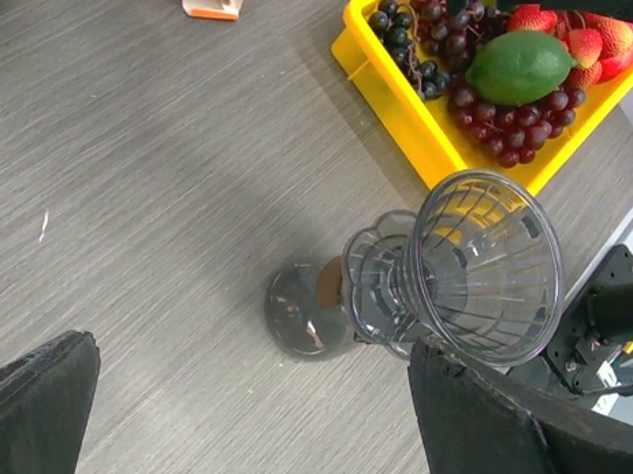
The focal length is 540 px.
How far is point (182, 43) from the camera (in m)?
0.460
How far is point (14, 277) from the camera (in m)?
0.377
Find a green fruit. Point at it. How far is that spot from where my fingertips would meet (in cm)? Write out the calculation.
Where the fingertips would meet: pixel (251, 344), depth ≈ 14.9 cm
Green fruit: pixel (520, 67), depth ≈ 48.5 cm
Forward = object depth − fingertip depth = 48.5 − 14.9 = 33.6 cm
Right of the fingertips ≈ 23.7 cm
Down from the fingertips ≈ -21.1 cm
Straight-line distance = √(forward² + right² + down²) = √(33.6² + 23.7² + (-21.1)²) = 46.2 cm
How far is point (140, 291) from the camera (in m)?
0.411
